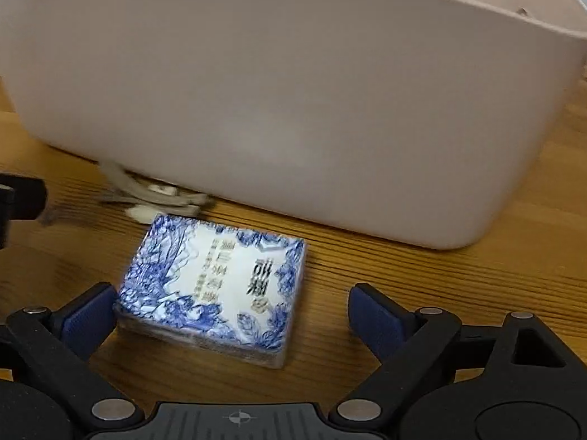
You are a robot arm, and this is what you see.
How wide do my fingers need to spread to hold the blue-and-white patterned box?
approximately 6.5 cm

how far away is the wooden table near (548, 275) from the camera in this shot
approximately 16.6 cm

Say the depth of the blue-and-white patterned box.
approximately 14.6 cm

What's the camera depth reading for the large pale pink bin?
approximately 13.8 cm

